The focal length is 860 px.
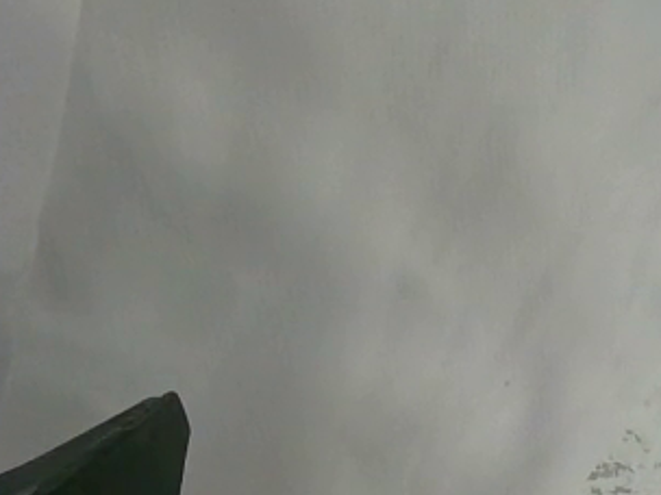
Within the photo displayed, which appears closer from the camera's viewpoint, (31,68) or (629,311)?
(31,68)

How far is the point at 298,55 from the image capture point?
165 mm

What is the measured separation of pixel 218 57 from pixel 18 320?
62mm

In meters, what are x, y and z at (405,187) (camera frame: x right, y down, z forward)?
(0.016, -0.012, 0.178)

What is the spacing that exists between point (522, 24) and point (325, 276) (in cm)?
6.6

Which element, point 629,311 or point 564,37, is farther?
point 629,311

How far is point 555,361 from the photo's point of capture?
0.202 m

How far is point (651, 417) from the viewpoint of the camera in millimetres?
216

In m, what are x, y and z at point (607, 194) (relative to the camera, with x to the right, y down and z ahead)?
(0.064, -0.012, 0.191)

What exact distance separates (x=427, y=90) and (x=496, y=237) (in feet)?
0.121

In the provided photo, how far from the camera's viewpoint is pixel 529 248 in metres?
0.190

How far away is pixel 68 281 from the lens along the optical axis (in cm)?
16.7

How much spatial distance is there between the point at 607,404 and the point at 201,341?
0.343 ft

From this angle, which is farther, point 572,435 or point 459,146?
point 572,435

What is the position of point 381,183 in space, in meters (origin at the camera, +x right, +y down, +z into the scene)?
(0.011, -0.013, 0.177)

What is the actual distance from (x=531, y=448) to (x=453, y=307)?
0.155 feet

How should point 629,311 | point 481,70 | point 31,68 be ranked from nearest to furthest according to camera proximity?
point 31,68 → point 481,70 → point 629,311

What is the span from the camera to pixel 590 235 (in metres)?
0.193

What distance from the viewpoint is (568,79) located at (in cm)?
18.0

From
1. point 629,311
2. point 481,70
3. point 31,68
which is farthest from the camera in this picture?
point 629,311

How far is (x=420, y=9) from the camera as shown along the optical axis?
0.552 feet

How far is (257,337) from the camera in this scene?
0.590 feet
